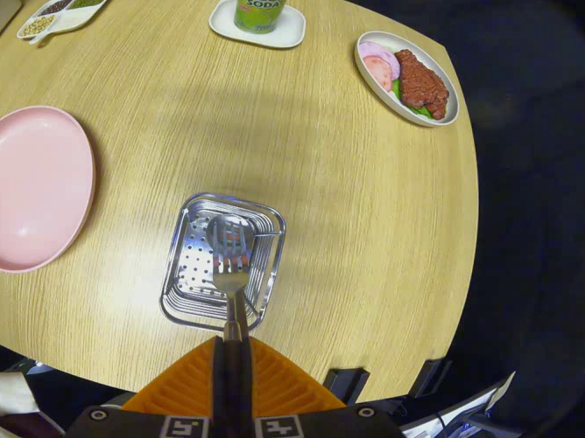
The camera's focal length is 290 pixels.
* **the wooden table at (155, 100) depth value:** 11.1 in.
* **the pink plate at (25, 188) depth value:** 8.5 in.
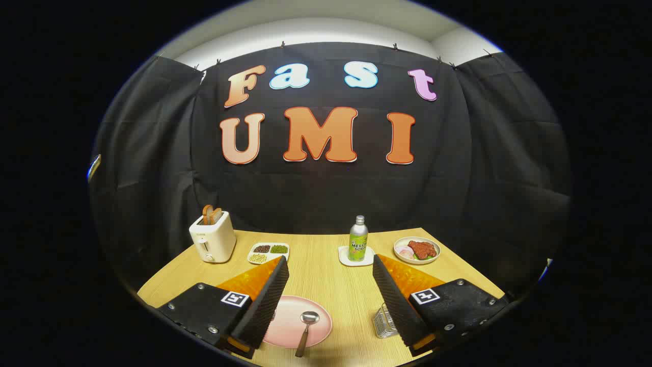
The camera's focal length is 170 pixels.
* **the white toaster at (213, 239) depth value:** 17.5 in.
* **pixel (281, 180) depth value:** 32.6 in.
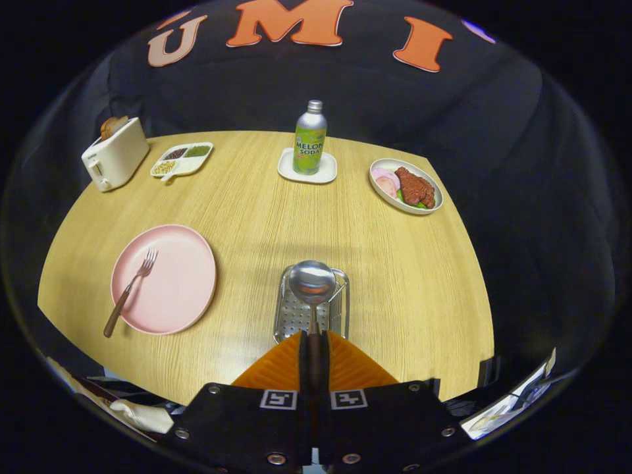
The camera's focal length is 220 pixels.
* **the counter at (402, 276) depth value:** 13.7 in.
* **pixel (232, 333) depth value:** 10.0 in.
